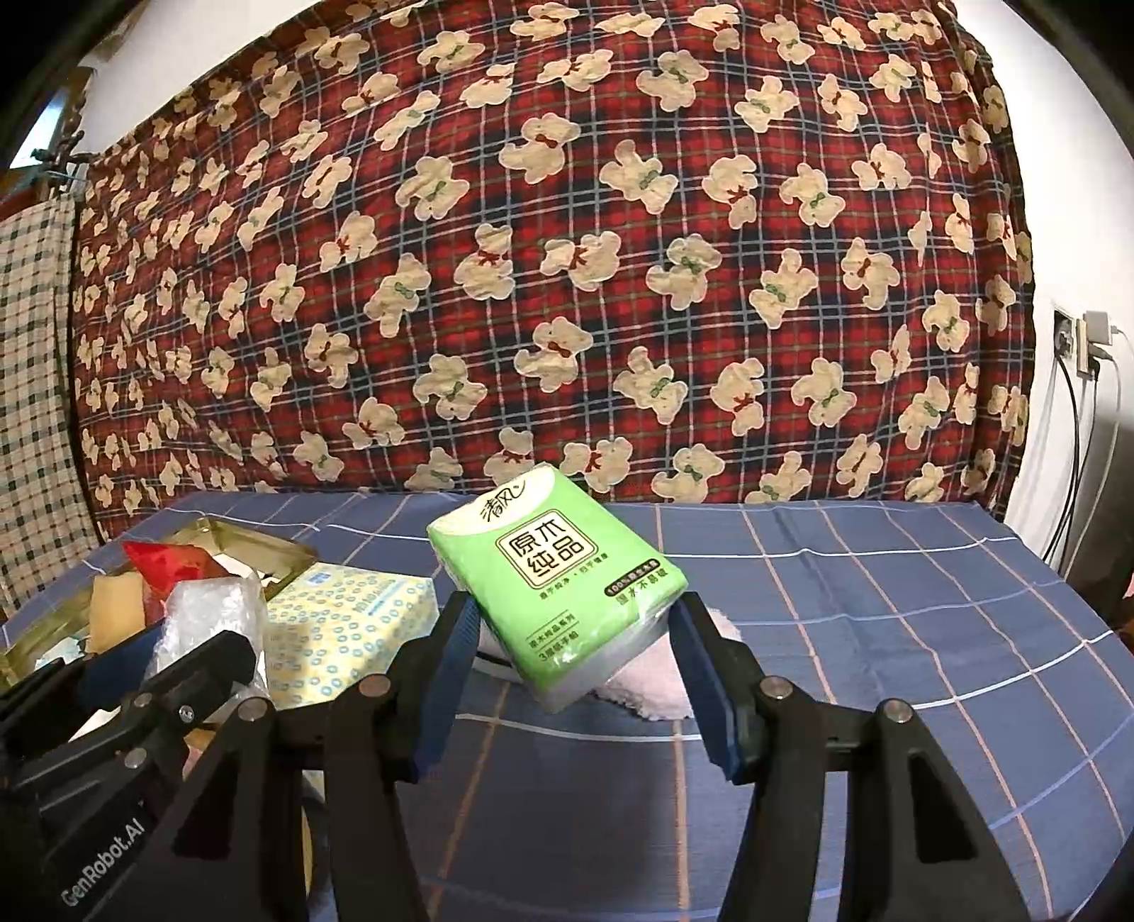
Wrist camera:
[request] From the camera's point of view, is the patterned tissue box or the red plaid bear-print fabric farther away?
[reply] the red plaid bear-print fabric
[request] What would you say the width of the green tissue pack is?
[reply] 0.047 metres
